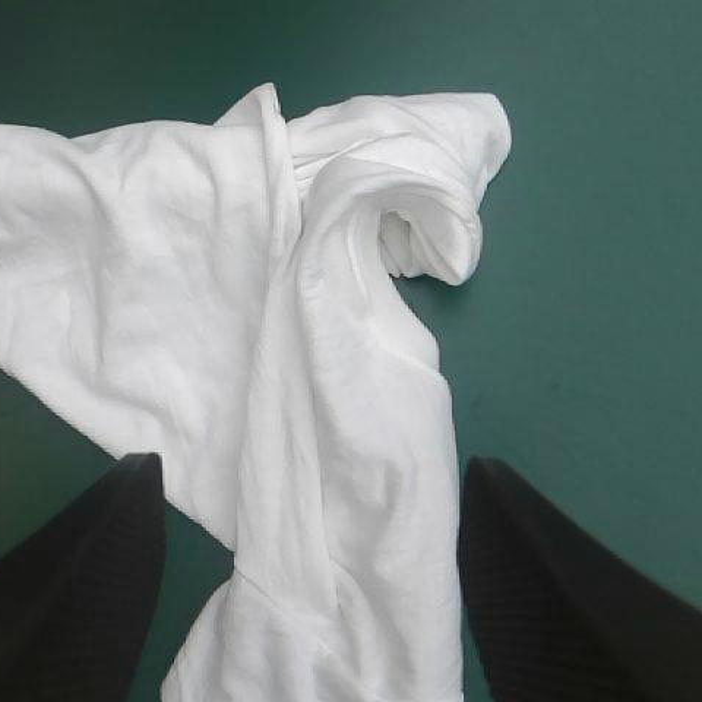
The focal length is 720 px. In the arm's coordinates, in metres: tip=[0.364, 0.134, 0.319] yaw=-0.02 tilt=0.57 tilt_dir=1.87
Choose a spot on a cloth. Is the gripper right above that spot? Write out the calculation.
Cloth: at (180, 281)
Where the gripper would land: (396, 471)
Gap right in the picture ≈ -0.112 m
Gap up in the picture ≈ 0.094 m
Picture right, in the arm's axes = (cos(yaw), sin(yaw)) = (cos(-0.02), sin(-0.02)) = (1.000, -0.020)
Picture up, in the arm's axes = (-sin(yaw), cos(yaw)) = (0.020, 1.000)
Move = gap right × picture right + gap up × picture up = -0.112 × (1.000, -0.020) + 0.094 × (0.020, 1.000) = (-0.110, 0.096) m
Target = tip + move = (0.364, 0.134) + (-0.110, 0.096) = (0.254, 0.230) m
Length of the move = √((-0.110)² + 0.096²) = 0.146 m
Lined up (within 0.02 m)? 0.146 ≥ 0.02, so no
